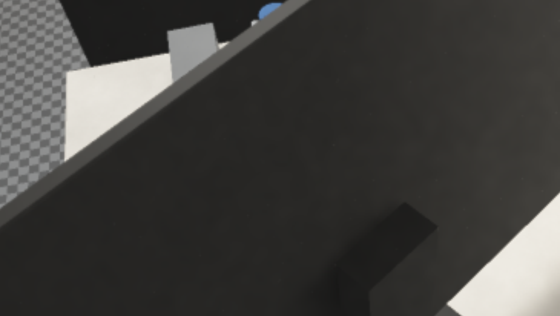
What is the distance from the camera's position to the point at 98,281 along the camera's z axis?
0.276 meters

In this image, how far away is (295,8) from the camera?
0.273 meters

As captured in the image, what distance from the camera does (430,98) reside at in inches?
14.99

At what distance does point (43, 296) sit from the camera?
0.259 meters
